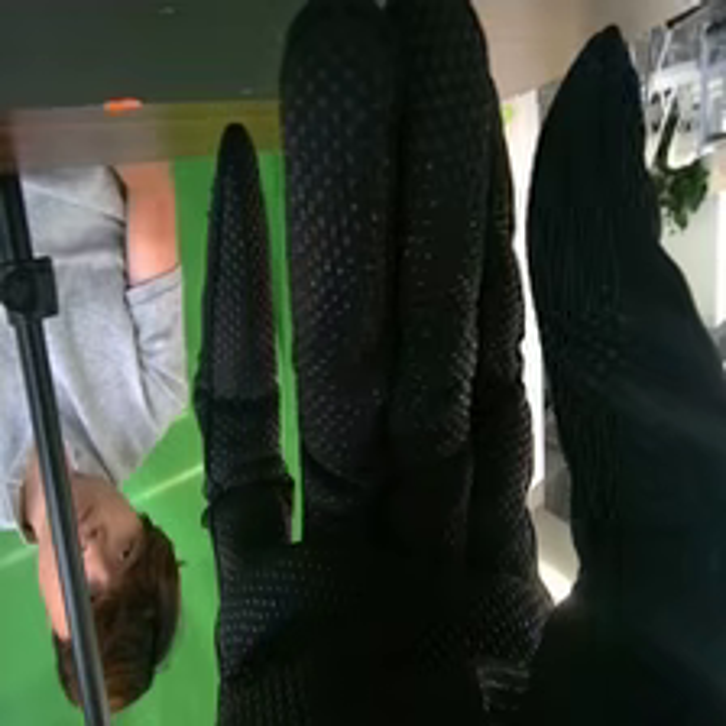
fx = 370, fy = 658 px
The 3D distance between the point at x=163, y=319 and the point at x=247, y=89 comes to 21.2 inches.
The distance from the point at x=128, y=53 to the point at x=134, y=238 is 21.8 inches.
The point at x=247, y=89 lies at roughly 9.6 inches from the camera.
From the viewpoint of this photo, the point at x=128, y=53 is 7.1 inches away.
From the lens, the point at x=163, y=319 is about 27.0 inches away.
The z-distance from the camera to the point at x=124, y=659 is 23.8 inches.
